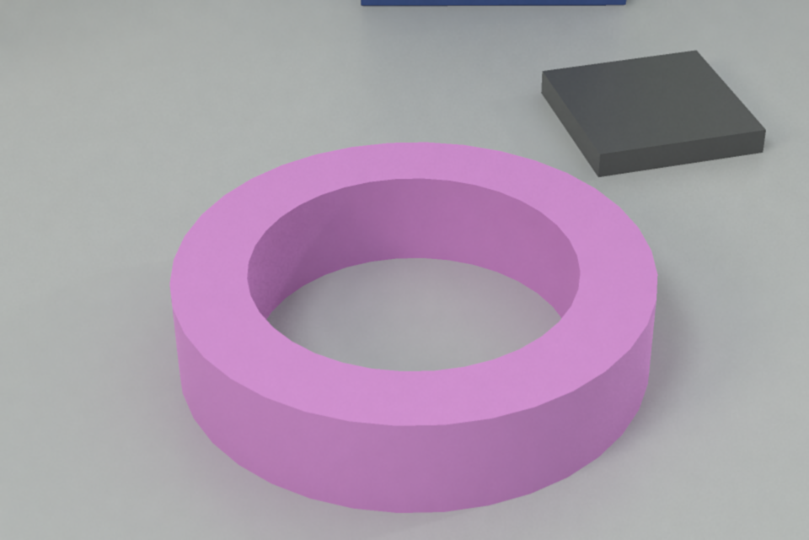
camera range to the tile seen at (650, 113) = 46cm.
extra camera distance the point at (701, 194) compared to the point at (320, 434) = 11cm.
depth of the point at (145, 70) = 50cm.
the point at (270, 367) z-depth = 35cm.
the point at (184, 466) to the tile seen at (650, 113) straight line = 18cm.
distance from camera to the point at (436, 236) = 42cm.
